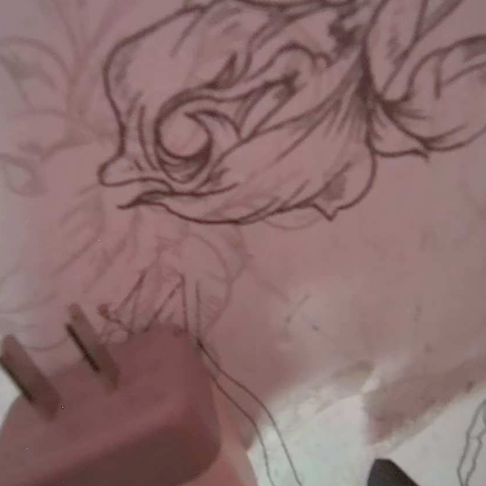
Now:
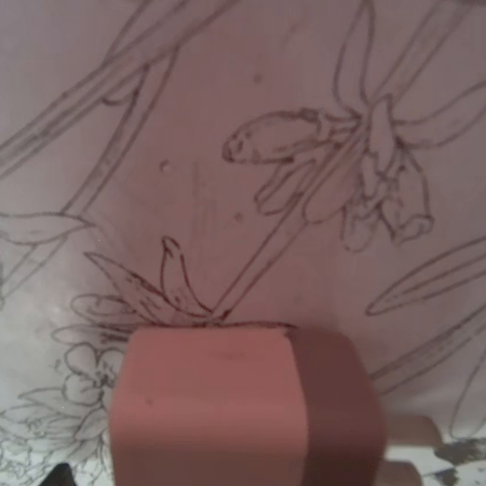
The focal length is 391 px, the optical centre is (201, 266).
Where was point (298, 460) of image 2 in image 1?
moved
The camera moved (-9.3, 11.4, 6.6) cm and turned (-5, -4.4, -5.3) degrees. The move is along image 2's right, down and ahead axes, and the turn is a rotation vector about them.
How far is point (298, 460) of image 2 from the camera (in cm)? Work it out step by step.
Same point in image 1: it moved, so can't triangulate
Estimated depth ≈ 6.3 cm
